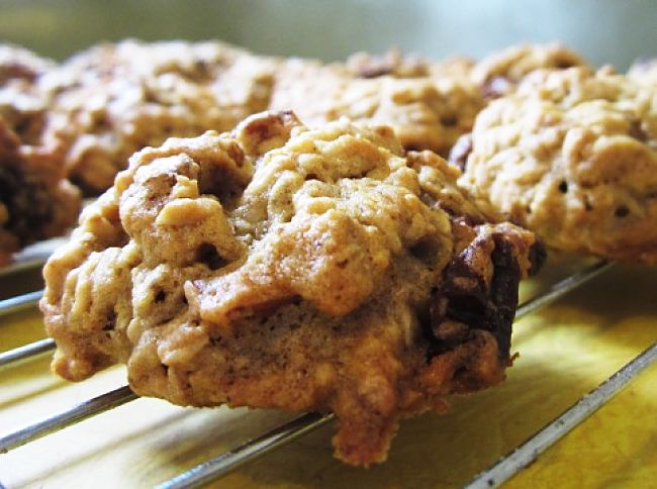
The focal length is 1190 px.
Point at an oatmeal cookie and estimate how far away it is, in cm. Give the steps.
Pixel: (291, 278)
Opposite edges: (49, 266), (513, 290)
Size in the image = sqrt((513 - 49)**2 + (290 - 266)**2) = 465 px
Physical size ~ 5.6 cm
Distance from the camera = focal length * physical size / size in the image = 1190 * 5.6 / 465 = 14.3 cm
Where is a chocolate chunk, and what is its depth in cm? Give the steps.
Pixel: (478, 295)
Opposite edges: (432, 357), (511, 240)
Size in the image = sqrt((511 - 432)**2 + (357 - 240)**2) = 141 px
Physical size ~ 1.7 cm
Distance from the camera = focal length * physical size / size in the image = 1190 * 1.7 / 141 = 14.3 cm
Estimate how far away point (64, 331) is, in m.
0.149
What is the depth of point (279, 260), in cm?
13.7
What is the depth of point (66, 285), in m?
0.150
